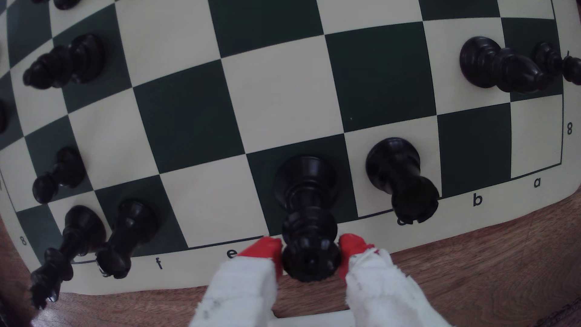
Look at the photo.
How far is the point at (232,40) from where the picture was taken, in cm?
11.7
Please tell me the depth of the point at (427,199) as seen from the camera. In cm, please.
10.7
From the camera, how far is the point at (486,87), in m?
0.122
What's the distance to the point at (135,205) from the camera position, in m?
0.137
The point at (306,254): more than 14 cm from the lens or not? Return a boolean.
False
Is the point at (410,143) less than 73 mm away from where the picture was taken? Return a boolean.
False
